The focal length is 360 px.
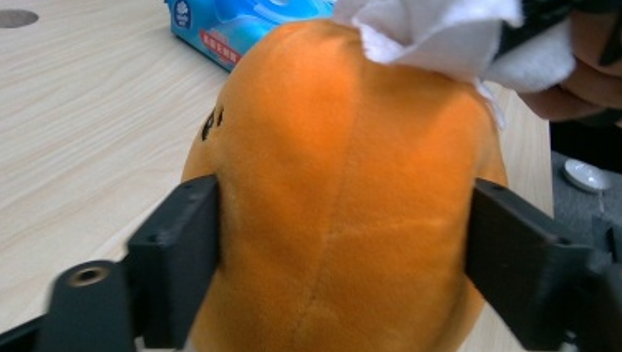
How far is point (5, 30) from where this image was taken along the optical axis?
13.05 inches

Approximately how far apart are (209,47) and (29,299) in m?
0.244

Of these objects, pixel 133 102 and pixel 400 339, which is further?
pixel 133 102

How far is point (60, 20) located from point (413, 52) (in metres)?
0.423

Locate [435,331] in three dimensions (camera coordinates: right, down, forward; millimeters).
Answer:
(28, 35, 82)

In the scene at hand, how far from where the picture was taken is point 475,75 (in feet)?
0.275

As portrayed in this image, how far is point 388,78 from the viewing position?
8.0cm

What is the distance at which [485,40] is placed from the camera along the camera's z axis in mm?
81

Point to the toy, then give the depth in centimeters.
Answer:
(344, 200), 7.5 centimeters

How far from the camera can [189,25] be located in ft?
1.107

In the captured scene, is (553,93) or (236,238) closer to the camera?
(236,238)

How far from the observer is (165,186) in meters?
0.222

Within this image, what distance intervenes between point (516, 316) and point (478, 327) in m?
0.130

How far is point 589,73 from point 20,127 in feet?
1.067

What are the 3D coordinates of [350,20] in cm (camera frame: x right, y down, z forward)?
(0.9, -3.7, 8.6)

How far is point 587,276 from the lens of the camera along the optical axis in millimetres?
66

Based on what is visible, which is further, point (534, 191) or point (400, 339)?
point (534, 191)

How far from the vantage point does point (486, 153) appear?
91mm
